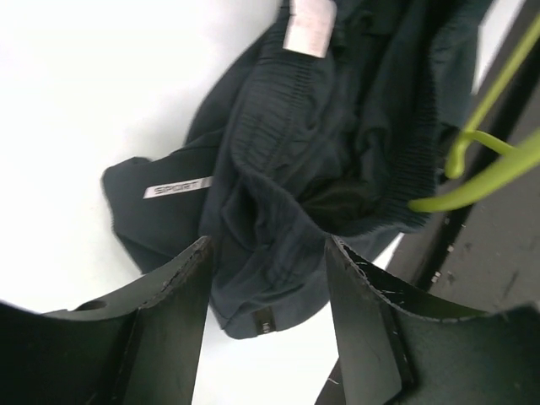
Side of the white label seen at (312,20) with respect to the end effector: left or right? Return JSON.

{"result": "right"}

How far forward until the jaws are level with the white label seen at (312,20), in millimeters? Return JSON.

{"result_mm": 139}

